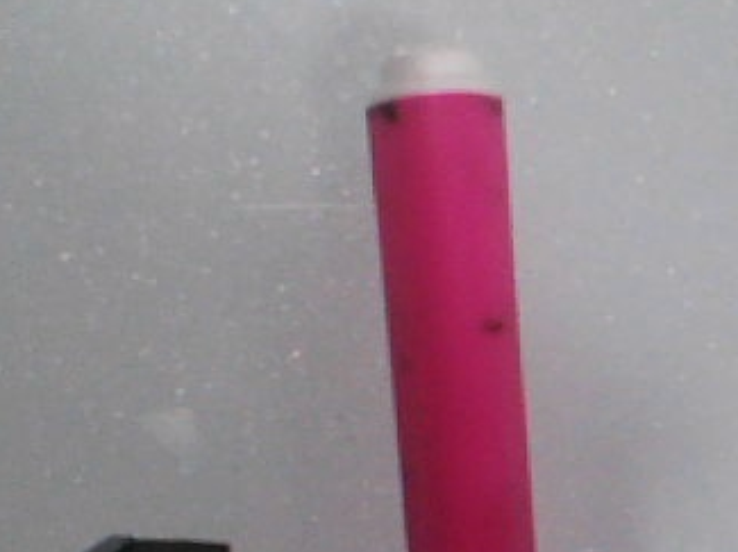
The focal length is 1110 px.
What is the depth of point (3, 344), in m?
0.137
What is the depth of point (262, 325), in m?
0.138
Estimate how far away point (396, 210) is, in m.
0.124
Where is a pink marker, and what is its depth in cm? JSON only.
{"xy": [437, 128], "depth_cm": 12.2}
